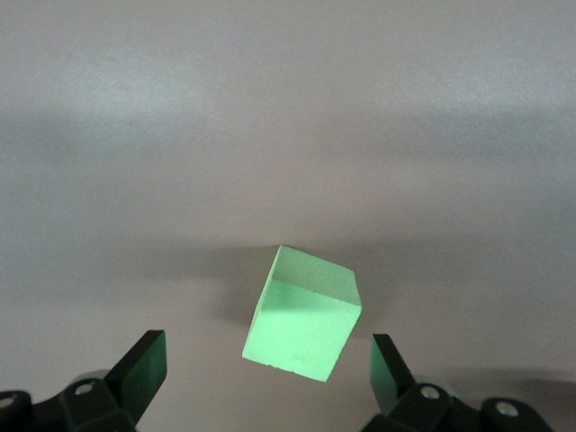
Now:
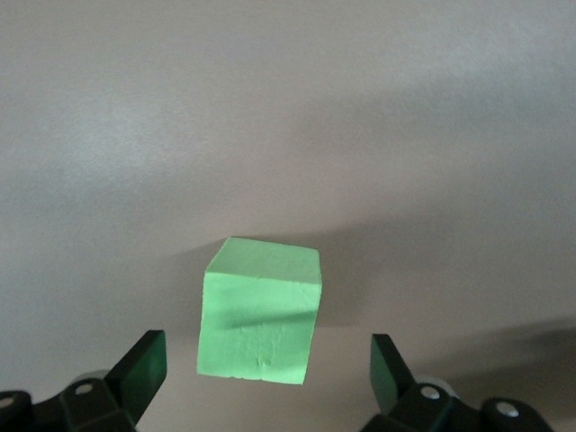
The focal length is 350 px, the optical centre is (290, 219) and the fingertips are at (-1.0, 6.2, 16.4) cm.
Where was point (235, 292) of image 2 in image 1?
[291, 299]
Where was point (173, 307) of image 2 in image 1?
[225, 296]
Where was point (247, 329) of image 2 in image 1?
[292, 329]
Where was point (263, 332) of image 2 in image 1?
[306, 334]
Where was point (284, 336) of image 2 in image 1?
[322, 341]
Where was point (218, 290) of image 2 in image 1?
[276, 294]
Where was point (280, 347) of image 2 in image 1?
[316, 349]
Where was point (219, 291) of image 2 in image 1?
[277, 295]
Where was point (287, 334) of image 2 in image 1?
[325, 340]
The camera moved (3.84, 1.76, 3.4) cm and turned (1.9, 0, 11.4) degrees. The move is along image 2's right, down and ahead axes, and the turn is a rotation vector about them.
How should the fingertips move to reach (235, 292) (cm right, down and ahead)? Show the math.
In image 1: (291, 299)
Lens distortion: small
Without the rotation = (291, 299) rotated by (-1.9, 0, -11.4) degrees = (308, 309)
Parallax in x = 308 − 235 = 73 px
Pixels from centre = 308 − 290 = 18 px
Depth = (focal length × move right − pixels from centre × move ahead) / parallax = (350 × 3.84 − 18 × 3.4) / 73 = (1344 − 61.2) / 73 = 1282.8 / 73 = 17.6 cm
Right of the camera = (x − centre x) × depth / focal length = (235 − 290) × 17.6 / 350 = -2.8 cm
Down from the camera = (y − centre y) × depth / focal length = (292 − 219) × 17.6 / 350 = 3.7 cm
Offset = (right, down, depth) − fingertips = (-2.8, 3.7, 17.6) − (-1.0, 6.2, 16.4) = (-1.8, -2.5, 1.2) cm
Would the fingertips close on that exact spot? no
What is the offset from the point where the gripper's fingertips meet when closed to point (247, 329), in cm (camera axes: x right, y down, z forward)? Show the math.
In image 1: (292, 329)
Lens distortion: small
Without the rotation = (292, 329) rotated by (-1.9, 0, -11.4) degrees = (315, 339)
Parallax in x = 315 − 247 = 68 px
Pixels from centre = 315 − 290 = 25 px
Depth = (focal length × move right − pixels from centre × move ahead) / parallax = (350 × 3.84 − 25 × 3.4) / 68 = (1344 − 85) / 68 = 1259 / 68 = 18.5 cm
Right of the camera = (x − centre x) × depth / focal length = (247 − 290) × 18.5 / 350 = -2.3 cm
Down from the camera = (y − centre y) × depth / focal length = (329 − 219) × 18.5 / 350 = 5.8 cm
Offset = (right, down, depth) − fingertips = (-2.3, 5.8, 18.5) − (-1.0, 6.2, 16.4) = (-1.3, -0.4, 2.1) cm
Would the fingertips close on that exact spot? no
